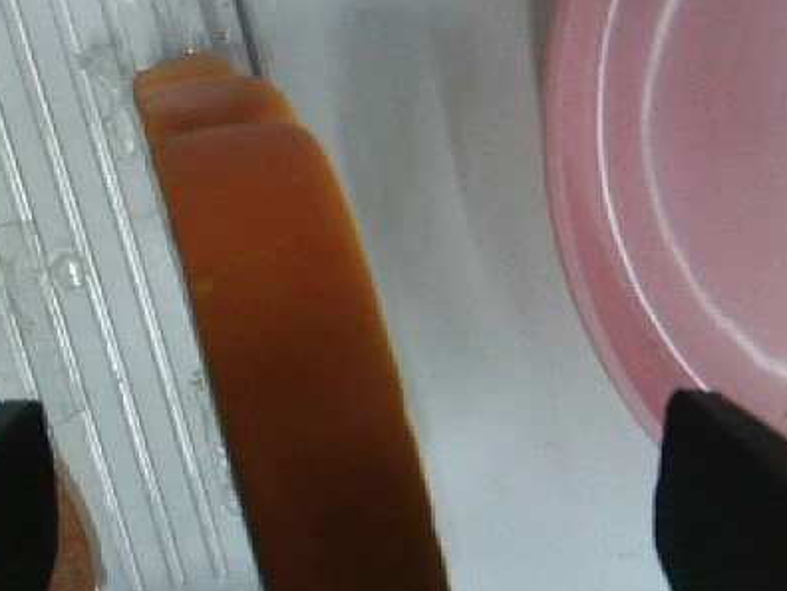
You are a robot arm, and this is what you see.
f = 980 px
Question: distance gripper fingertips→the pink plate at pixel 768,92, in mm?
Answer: Approximately 139 mm.

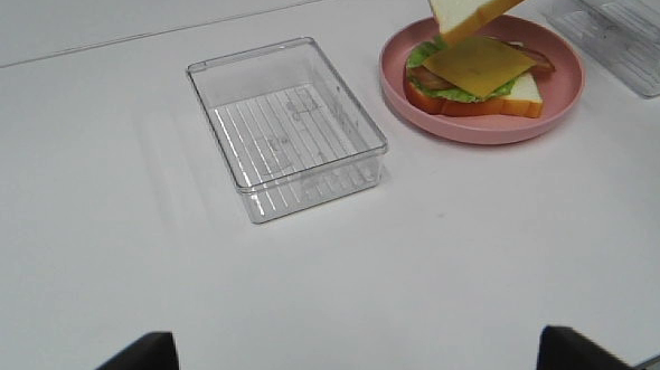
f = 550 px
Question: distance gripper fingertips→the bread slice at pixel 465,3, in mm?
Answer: Approximately 440 mm.

